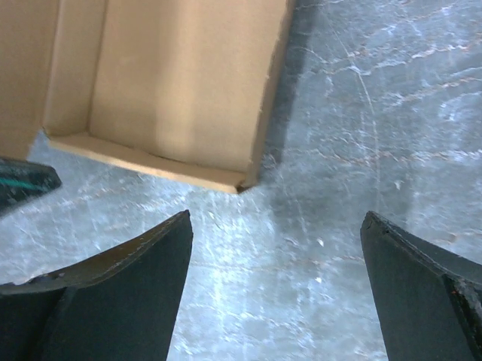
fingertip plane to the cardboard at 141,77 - 0.112 m
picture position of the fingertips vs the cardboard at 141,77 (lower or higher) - lower
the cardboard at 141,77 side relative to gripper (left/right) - left
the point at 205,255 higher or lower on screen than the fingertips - lower
